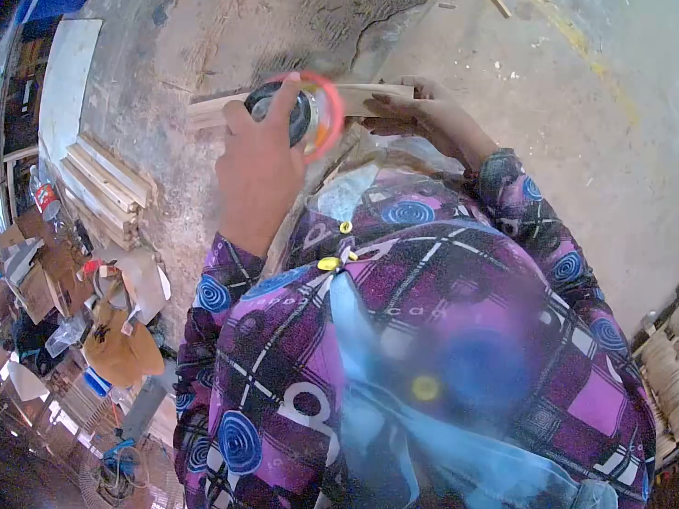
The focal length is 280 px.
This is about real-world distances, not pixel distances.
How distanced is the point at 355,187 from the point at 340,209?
0.115 feet

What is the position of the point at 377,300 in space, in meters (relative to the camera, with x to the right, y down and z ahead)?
(0.020, 0.024, 0.145)

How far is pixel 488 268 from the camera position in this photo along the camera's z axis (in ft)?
0.454

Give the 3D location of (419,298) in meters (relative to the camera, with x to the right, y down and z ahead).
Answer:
(0.041, 0.023, 0.140)

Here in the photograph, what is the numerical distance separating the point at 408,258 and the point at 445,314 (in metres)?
0.040

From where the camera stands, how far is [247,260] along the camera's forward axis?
24.5cm

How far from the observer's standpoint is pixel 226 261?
24.3cm

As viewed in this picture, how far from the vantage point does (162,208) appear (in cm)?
46.9

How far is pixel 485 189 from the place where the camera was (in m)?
0.261

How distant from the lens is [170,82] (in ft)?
1.108

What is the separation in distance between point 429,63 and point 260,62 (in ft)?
2.971

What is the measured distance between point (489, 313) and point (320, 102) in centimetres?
27.7

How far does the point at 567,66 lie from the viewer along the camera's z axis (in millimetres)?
722

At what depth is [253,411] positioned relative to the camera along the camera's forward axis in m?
0.140

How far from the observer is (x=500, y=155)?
0.238 metres

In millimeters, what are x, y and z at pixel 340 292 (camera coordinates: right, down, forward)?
(0, 21, 159)

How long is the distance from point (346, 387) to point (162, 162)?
0.499 meters
